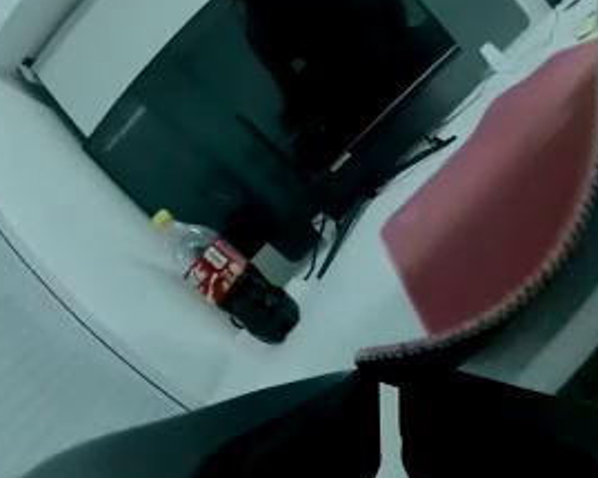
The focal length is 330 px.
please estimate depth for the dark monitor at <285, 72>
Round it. About 0.53 m from the camera.
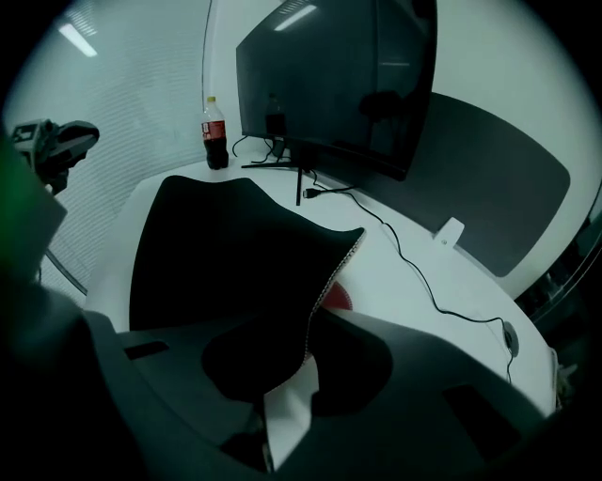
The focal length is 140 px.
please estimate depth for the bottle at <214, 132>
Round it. About 0.36 m from the camera.
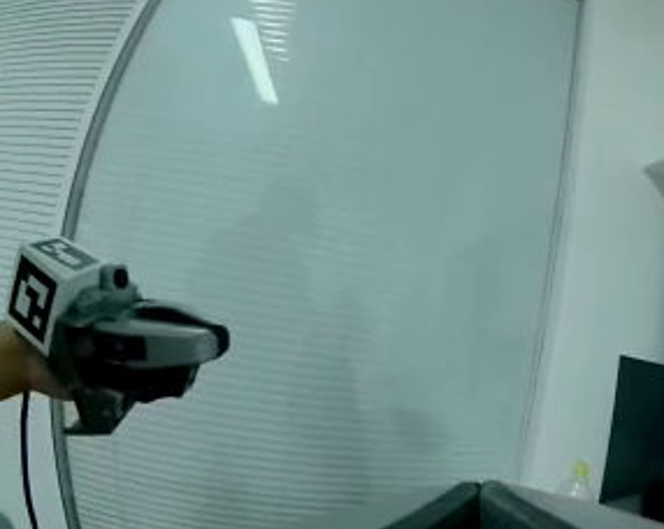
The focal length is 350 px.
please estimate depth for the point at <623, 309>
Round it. About 0.69 m from the camera.
